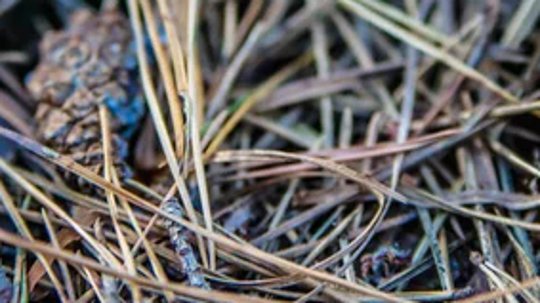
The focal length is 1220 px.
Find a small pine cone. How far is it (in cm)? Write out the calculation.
Location: (88, 86)
Endpoints: (86, 166), (90, 12)
Apparent size = √((90 - 86)² + (166 - 12)²) = 154 px
Real size ≈ 3.3 cm
Depth = focal length × real size / apparent size = 1220 × 3.3 / 154 = 26.1 cm
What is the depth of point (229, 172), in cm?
25.8
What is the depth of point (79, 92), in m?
0.261
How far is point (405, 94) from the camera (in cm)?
27.3
